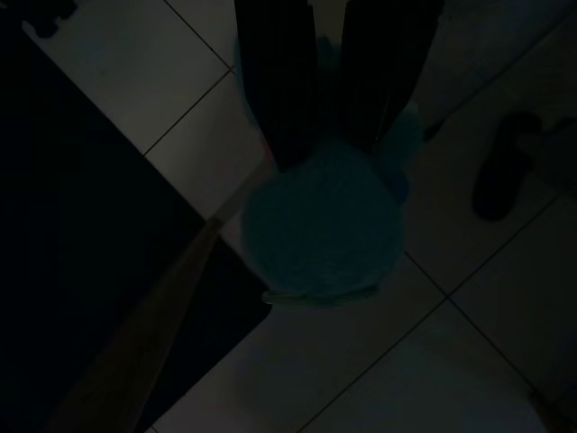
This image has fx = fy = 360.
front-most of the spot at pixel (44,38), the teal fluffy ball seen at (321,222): teal fluffy ball seen at (321,222)
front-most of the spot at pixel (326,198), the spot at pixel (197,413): spot at pixel (326,198)
